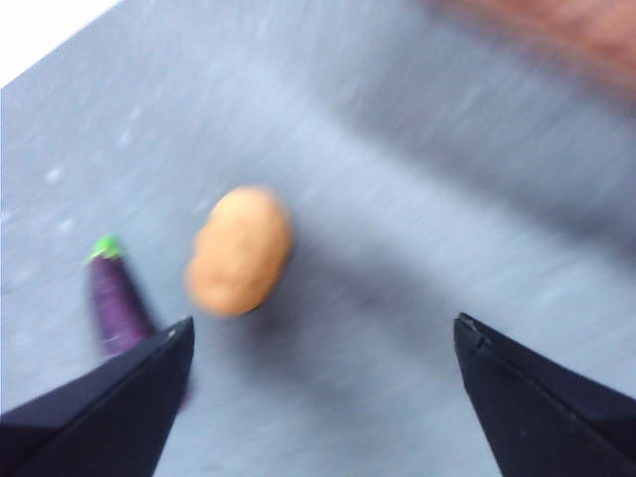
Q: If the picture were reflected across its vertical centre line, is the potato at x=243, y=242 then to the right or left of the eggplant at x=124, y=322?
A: left
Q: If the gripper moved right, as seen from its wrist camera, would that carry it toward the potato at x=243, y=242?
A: no
